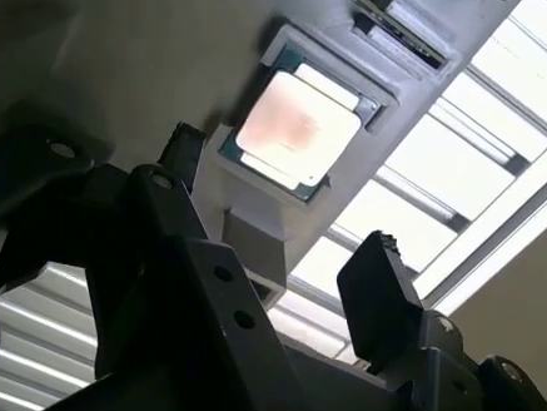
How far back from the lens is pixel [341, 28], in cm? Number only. 19.9
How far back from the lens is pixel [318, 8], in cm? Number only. 19.5
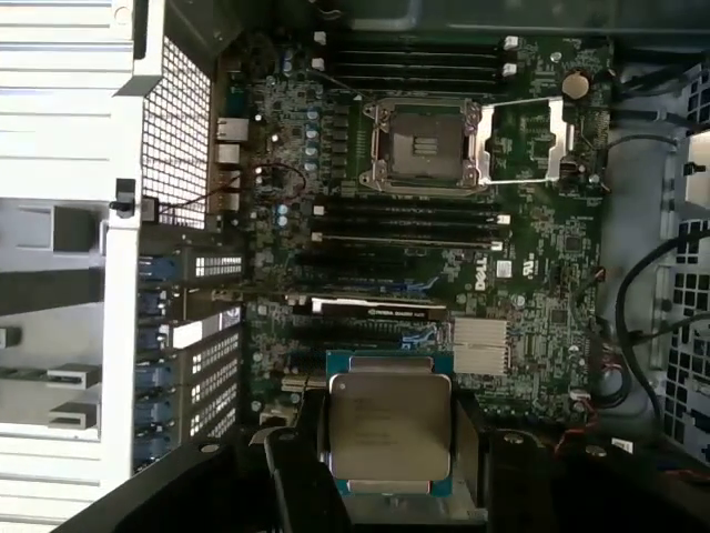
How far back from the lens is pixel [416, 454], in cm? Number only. 15.4
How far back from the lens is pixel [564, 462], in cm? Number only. 10.8
